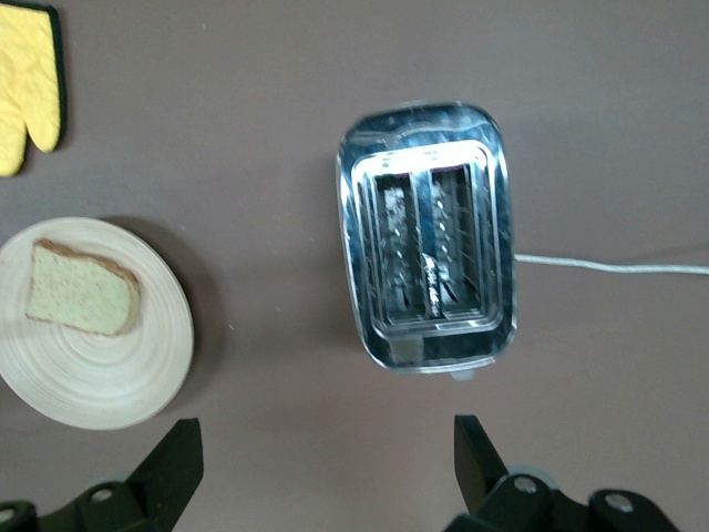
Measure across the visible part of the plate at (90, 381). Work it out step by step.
Actual size ≈ 29.8 cm
Edge pixels: (96, 220), (96, 428)
Apparent size = 428 - 220 = 208 px
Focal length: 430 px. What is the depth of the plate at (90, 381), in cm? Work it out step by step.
Depth = focal length * actual size / apparent size = 430 * 29.8 / 208 = 61.6 cm
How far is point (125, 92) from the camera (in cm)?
56.6
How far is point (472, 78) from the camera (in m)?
0.531
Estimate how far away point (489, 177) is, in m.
0.377
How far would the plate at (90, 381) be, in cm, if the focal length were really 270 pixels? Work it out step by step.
Depth = focal length * actual size / apparent size = 270 * 29.8 / 208 = 38.7 cm
